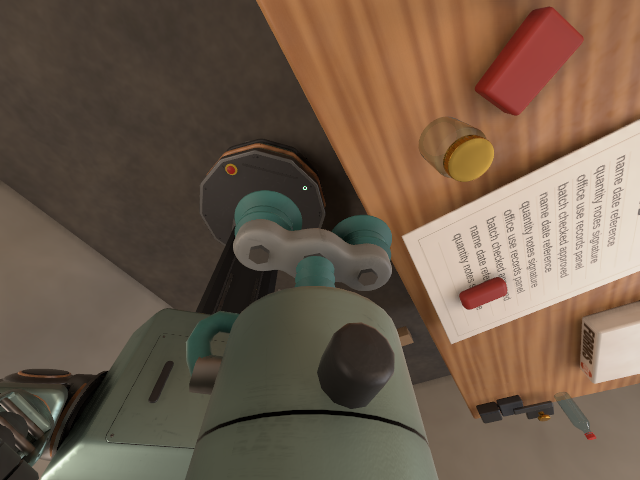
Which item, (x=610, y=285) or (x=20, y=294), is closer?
(x=610, y=285)

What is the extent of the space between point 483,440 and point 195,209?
2747 mm

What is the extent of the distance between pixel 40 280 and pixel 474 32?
6.372 feet

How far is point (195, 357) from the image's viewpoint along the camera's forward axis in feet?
0.223

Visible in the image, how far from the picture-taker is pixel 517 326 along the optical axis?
0.913 metres

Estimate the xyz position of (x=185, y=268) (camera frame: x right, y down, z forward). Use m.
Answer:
(-0.868, 0.184, 1.700)

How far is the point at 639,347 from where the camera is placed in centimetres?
87.8

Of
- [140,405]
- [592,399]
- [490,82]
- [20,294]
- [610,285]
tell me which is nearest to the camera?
[140,405]

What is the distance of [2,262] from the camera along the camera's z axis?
1.215 m

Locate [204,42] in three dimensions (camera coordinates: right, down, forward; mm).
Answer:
(-451, -772, 1030)

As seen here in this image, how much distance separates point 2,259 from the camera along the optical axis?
48.00 inches

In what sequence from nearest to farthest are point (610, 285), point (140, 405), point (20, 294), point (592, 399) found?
1. point (140, 405)
2. point (610, 285)
3. point (20, 294)
4. point (592, 399)

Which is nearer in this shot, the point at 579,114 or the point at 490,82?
the point at 490,82

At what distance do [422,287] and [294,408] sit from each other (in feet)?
2.681

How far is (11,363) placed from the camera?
3.646 ft

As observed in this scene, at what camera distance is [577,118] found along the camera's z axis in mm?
523

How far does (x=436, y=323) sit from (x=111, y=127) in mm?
1594

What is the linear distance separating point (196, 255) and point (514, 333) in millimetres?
1638

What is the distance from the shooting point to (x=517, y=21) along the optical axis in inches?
17.10

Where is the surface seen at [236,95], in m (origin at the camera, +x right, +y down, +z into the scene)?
(-0.361, -0.624, 1.138)

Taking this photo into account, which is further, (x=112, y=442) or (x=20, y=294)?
(x=20, y=294)

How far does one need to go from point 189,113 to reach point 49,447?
1187 millimetres

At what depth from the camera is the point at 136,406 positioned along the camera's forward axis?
0.404 metres
